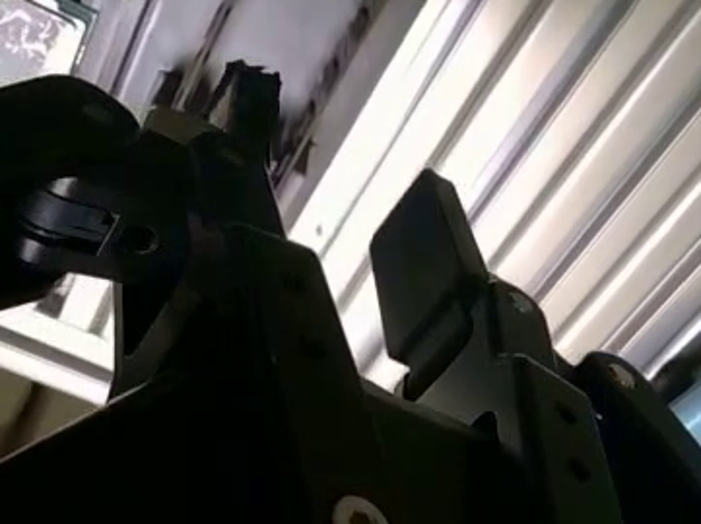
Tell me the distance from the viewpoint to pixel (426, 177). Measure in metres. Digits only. 0.146
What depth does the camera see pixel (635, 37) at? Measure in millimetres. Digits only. 233
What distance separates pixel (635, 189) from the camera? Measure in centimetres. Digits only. 26.4
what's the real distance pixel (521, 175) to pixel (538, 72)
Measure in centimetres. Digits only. 3.7
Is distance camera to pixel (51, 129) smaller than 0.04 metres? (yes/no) no
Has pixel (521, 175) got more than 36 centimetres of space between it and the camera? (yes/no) no
